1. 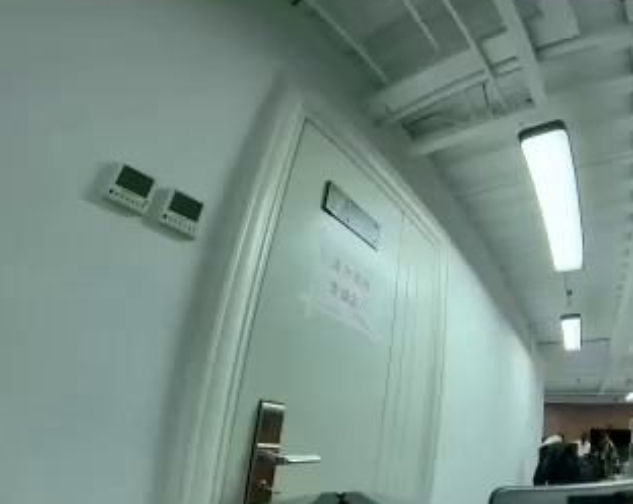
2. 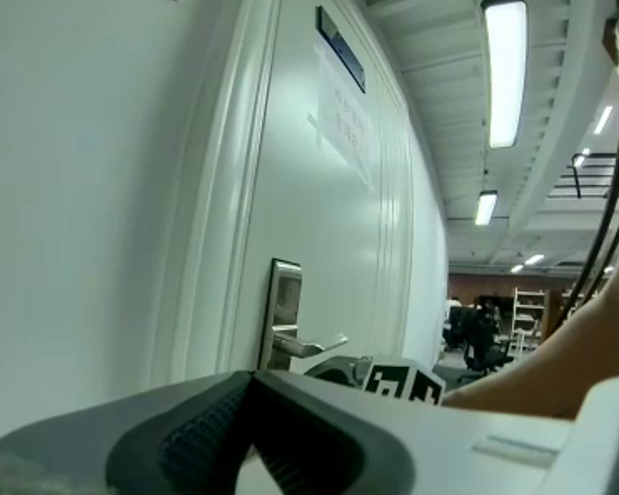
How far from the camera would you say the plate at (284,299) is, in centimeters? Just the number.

39.2

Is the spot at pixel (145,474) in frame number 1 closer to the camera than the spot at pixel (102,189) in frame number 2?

no

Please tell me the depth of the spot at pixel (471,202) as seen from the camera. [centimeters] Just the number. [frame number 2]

323.9

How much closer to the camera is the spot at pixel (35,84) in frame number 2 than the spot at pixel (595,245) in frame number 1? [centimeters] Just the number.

169.6

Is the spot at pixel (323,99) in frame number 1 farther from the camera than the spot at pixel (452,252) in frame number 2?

no

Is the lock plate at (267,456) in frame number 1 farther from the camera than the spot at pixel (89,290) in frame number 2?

yes

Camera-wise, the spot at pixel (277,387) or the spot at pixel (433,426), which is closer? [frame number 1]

spot at pixel (277,387)

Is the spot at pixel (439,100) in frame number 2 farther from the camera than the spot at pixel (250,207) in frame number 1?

yes

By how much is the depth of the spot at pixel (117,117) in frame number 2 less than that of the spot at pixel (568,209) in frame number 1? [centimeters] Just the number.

112.1

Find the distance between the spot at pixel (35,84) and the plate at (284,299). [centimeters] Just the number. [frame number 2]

40.1

